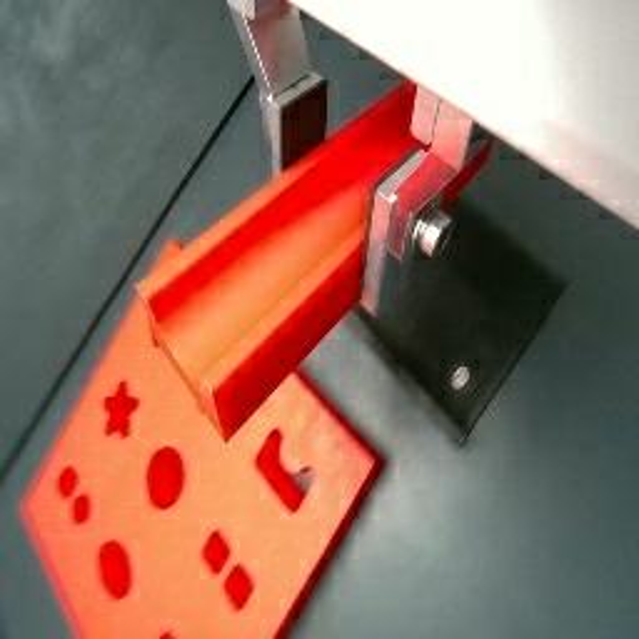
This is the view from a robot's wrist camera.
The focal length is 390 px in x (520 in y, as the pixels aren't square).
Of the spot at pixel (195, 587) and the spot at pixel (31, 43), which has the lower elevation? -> the spot at pixel (195, 587)
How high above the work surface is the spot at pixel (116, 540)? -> ~48 mm
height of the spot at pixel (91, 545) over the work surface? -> ~49 mm
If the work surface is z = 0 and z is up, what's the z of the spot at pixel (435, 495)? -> ~0 mm
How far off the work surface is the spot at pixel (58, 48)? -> ~110 mm
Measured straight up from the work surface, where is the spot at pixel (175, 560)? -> ~49 mm
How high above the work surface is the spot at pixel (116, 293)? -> ~0 mm
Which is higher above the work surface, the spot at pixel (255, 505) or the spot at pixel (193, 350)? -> the spot at pixel (193, 350)
